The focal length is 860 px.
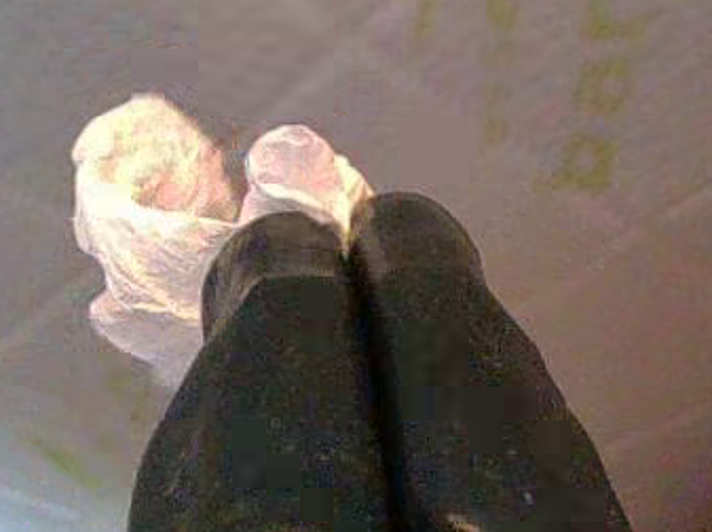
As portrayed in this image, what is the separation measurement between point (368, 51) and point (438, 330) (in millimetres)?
151

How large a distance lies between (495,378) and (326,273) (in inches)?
0.77

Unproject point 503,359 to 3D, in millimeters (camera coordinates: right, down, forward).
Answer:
(11, 7, 68)

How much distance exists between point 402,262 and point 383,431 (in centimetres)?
2.0

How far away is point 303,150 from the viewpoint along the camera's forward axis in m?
0.10

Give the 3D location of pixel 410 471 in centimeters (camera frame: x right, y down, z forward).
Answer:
(0.4, 1.4, 6.0)

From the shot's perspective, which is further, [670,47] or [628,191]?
[628,191]

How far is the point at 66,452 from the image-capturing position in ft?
1.32

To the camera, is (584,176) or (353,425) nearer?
(353,425)

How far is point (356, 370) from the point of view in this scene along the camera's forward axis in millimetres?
66

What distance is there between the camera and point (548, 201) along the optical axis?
256 millimetres

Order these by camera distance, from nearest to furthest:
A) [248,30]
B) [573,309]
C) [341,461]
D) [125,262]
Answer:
[341,461]
[125,262]
[248,30]
[573,309]

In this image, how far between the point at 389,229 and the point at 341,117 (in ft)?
0.47

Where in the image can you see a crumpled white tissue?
[167, 220]

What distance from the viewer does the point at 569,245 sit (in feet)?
0.90

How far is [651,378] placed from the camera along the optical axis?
34.2 cm

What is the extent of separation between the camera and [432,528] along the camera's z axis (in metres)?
0.06

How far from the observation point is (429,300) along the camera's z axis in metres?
0.07
